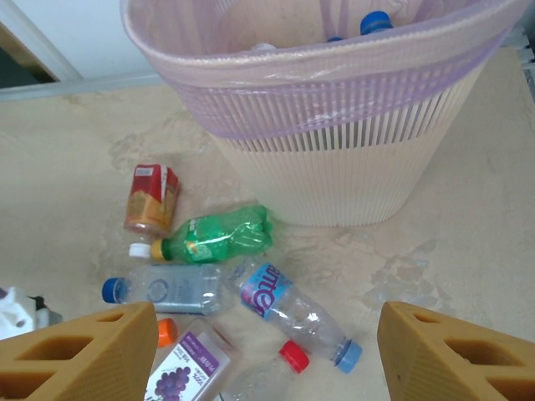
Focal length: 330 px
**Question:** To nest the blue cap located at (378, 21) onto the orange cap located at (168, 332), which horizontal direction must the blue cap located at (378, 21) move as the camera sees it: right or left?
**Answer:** Left.

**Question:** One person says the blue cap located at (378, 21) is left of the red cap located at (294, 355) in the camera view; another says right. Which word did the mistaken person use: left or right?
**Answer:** Left.

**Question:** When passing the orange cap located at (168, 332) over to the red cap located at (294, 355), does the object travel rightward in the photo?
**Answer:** Yes.

